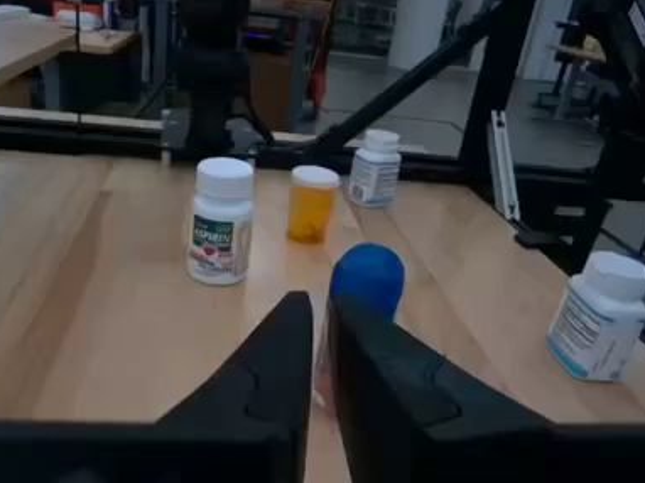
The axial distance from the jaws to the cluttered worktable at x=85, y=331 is 22.3 centimetres.
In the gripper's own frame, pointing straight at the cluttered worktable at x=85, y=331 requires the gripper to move down.
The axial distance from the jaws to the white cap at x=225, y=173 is 30.1 centimetres.
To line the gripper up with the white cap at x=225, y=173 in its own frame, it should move 5.1 centimetres left and 4.7 centimetres down.
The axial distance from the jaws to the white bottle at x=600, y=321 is 23.0 centimetres.
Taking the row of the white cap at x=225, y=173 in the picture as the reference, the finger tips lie below it.
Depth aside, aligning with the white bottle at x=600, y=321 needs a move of 20.8 centimetres right and 13.2 centimetres down.
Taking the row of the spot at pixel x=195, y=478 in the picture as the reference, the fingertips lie above it.
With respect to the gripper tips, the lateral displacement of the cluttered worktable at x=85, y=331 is 14.1 centimetres left.
